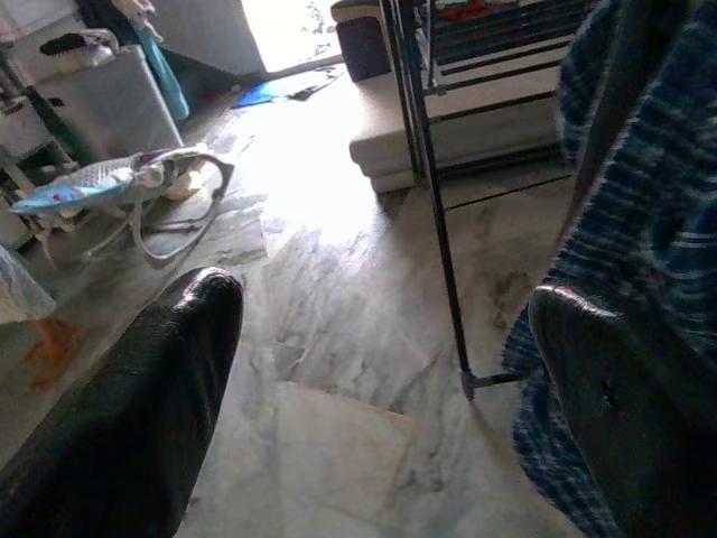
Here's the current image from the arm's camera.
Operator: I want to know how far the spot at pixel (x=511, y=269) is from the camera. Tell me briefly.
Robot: Looks like 0.970 m.
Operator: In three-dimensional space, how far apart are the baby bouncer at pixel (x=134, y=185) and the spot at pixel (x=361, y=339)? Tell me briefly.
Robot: Best guess: 0.782 m.
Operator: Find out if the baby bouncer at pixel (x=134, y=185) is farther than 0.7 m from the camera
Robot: yes
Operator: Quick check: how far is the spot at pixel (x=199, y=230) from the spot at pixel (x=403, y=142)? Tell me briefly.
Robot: I'd say 0.685 m.
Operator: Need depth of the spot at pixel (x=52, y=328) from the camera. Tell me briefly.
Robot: Somewhere near 1.113 m.
